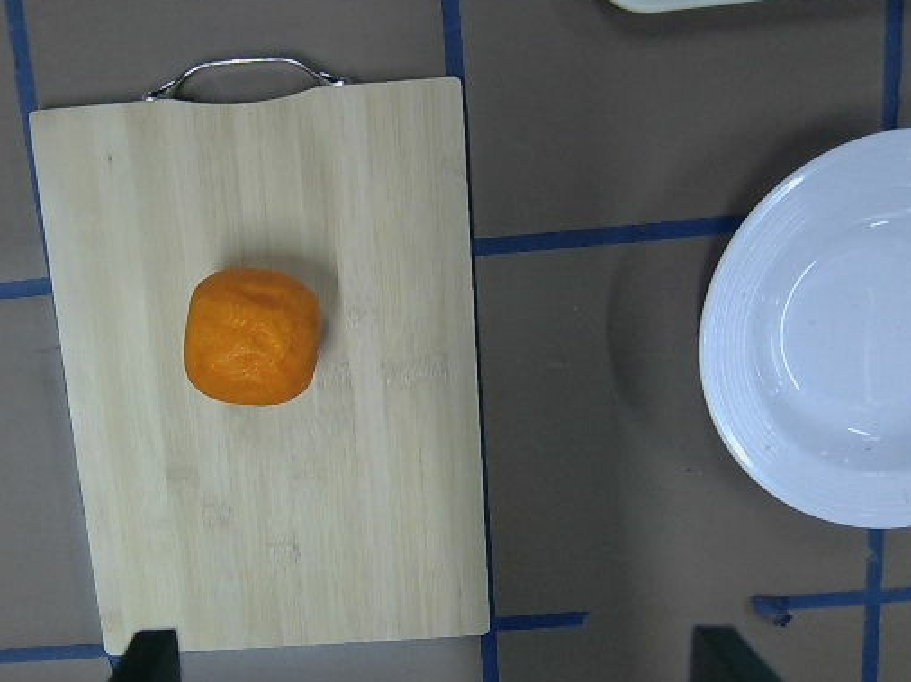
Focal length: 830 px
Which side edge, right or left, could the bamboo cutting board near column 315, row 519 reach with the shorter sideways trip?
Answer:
left
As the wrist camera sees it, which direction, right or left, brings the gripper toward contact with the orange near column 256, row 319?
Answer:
left
